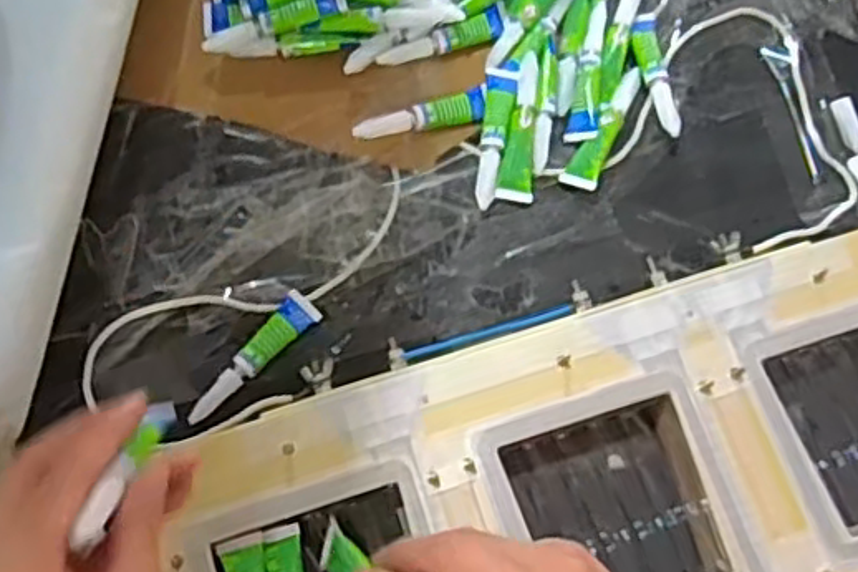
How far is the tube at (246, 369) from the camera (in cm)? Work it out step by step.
Endpoints: (187, 426), (312, 301)
True size ≈ 8.9 cm
Apparent size = √((312 − 187)² + (426 − 301)²) = 177 px
Focal length ≈ 930 px
Distance = focal length × true size ÷ apparent size = 930 × 8.9 ÷ 177 = 46.8 cm
